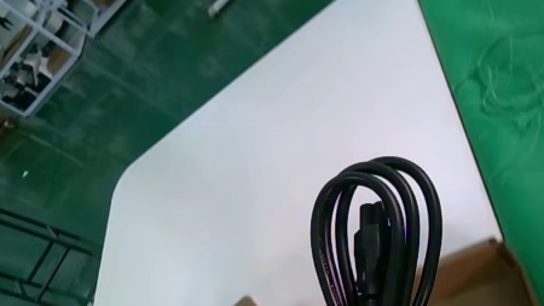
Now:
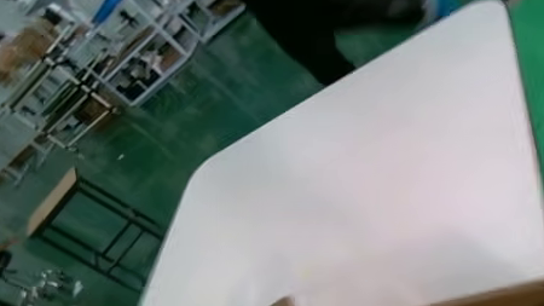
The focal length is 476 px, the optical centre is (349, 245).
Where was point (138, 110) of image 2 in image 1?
[33, 120]
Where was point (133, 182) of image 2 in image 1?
[45, 198]
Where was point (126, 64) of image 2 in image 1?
[8, 71]
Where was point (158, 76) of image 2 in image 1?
[49, 80]
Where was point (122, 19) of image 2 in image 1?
out of view
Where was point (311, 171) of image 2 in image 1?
[242, 164]
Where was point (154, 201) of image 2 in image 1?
[73, 215]
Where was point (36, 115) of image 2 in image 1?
out of view
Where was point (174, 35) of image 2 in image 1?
[57, 33]
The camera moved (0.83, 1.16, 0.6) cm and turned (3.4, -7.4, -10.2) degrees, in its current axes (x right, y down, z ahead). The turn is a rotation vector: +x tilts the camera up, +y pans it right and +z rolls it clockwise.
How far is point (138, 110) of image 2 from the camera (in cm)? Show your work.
Same point in image 1: (33, 120)
Lens distortion: small
Corrected for the turn = (33, 120) rotated by (-3.4, 7.4, 10.2) degrees = (141, 113)
Shift in x = 141 - 138 = 3 px, too small to triangulate
Depth by eye: about 311.8 cm
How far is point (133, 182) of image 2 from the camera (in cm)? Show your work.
Same point in image 1: (45, 198)
Lens distortion: small
Corrected for the turn = (45, 198) rotated by (-3.4, 7.4, 10.2) degrees = (136, 185)
Shift in x = 136 - 133 = 3 px, too small to triangulate
Depth by eye: about 303.9 cm
